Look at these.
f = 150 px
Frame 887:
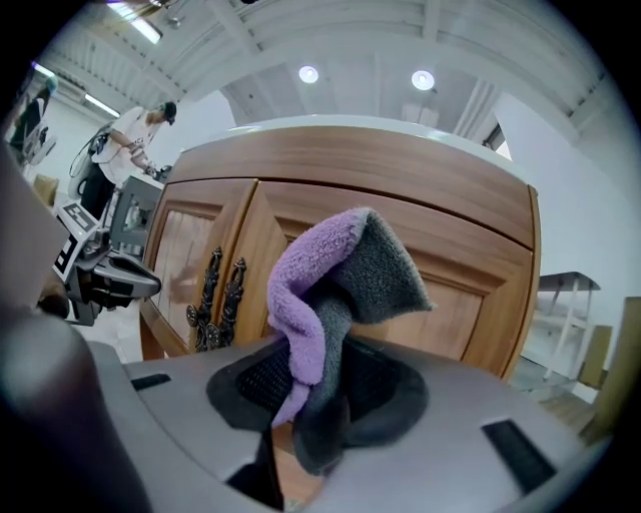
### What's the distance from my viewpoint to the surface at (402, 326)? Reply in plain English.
About 94 millimeters.

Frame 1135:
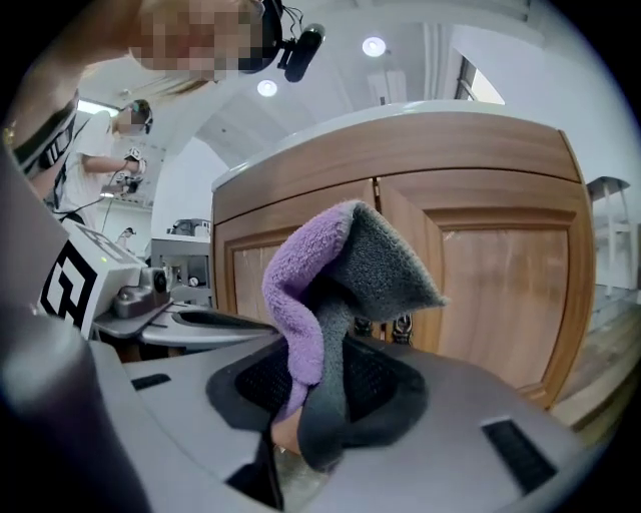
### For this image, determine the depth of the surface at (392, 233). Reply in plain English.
It's about 78 millimeters away.

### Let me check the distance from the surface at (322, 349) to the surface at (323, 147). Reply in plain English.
My estimate is 192 millimeters.

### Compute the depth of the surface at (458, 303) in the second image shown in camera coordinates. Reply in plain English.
Maybe 97 millimeters.

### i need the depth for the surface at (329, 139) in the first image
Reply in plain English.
Roughly 122 millimeters from the viewpoint.

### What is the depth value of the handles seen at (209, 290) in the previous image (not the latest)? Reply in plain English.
Around 129 millimeters.

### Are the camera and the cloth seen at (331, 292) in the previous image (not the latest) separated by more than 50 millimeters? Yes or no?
yes

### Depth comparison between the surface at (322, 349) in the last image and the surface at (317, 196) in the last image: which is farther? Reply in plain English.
The surface at (317, 196) in the last image, by depth.

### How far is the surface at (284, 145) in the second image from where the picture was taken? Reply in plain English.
Approximately 175 millimeters.

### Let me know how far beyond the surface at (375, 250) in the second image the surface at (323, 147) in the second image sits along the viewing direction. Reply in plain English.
Around 66 millimeters deeper.

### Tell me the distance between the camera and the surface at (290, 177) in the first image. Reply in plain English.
126 millimeters from the camera.

